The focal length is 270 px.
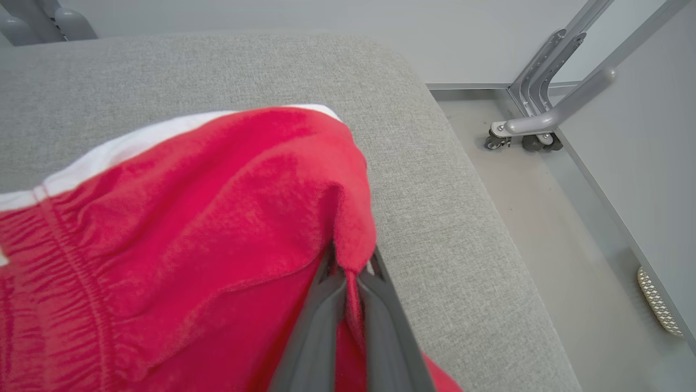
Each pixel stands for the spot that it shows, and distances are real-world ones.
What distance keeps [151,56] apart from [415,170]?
222mm

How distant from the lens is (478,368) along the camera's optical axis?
14.4 cm

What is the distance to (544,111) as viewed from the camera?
75.6cm

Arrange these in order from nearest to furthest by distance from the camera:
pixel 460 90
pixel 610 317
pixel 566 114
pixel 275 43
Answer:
pixel 275 43 → pixel 610 317 → pixel 566 114 → pixel 460 90

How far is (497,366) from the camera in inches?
5.81

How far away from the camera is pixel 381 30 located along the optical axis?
52.4cm

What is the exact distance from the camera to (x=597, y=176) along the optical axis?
63.2 centimetres

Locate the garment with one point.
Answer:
(190, 217)

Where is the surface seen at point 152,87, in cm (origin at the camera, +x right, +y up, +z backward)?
(-13.8, 9.2, -18.6)

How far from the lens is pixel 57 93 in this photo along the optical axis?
17.1 cm

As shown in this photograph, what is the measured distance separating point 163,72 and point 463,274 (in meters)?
0.254

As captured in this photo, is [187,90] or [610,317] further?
[610,317]

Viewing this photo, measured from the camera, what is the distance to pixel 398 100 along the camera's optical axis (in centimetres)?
23.1

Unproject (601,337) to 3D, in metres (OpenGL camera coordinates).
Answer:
(0.566, -0.266, -0.573)

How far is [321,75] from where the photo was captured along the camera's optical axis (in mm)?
224

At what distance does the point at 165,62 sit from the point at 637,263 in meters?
1.041

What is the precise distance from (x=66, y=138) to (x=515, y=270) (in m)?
0.295

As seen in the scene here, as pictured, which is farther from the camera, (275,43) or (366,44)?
(366,44)
